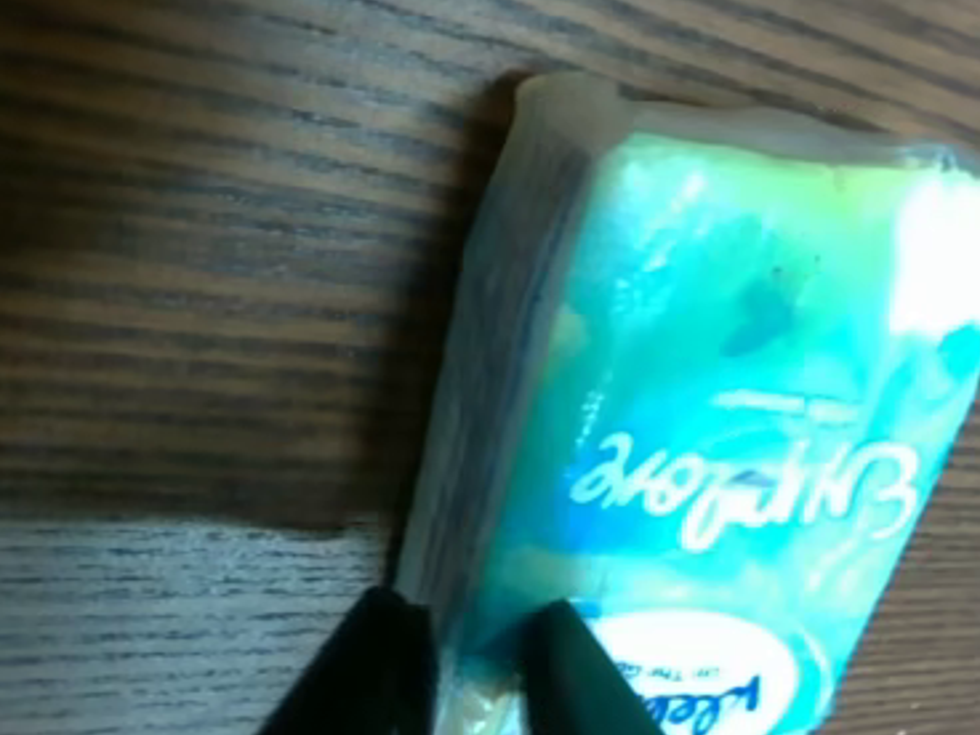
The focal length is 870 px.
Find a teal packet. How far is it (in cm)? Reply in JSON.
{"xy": [744, 270], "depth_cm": 8.0}
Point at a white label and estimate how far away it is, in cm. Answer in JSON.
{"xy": [704, 661], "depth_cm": 9.6}
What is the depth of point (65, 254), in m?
0.082
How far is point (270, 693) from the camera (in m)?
0.112
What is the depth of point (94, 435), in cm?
9.0
